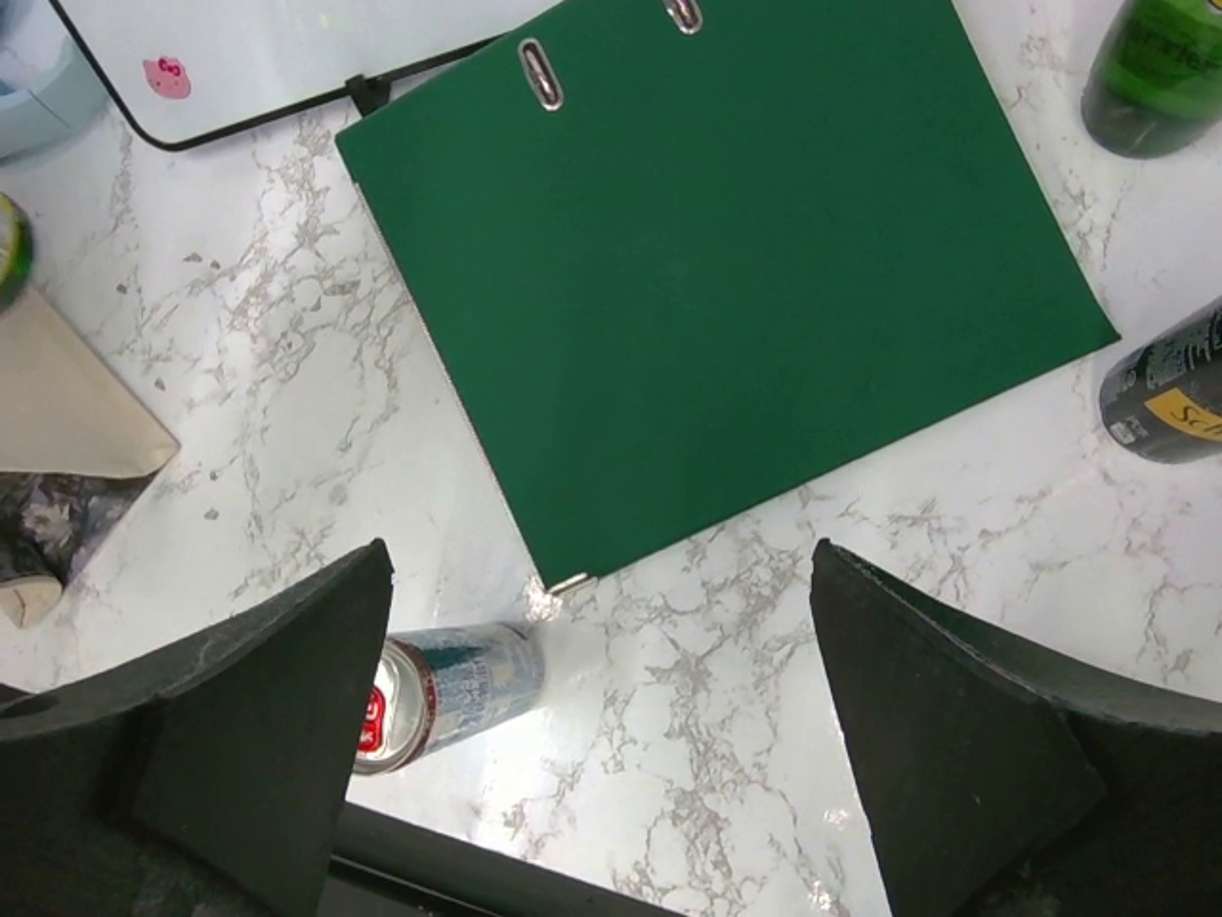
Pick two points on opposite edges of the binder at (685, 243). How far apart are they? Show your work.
Physical span ≈ 31.0 cm
Endpoints: (442, 359), (993, 98)
Apparent span = sqrt((993 - 442)^2 + (359 - 98)^2) = 610 px
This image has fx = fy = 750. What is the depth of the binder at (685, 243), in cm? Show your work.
Depth = focal length * physical span / apparent span = 750 * 31.0 / 610 = 38.1 cm
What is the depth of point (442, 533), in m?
0.434
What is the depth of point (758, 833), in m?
0.365
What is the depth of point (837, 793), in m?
0.359
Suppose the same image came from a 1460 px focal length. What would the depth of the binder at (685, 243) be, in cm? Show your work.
Depth = focal length * physical span / apparent span = 1460 * 31.0 / 610 = 74.2 cm
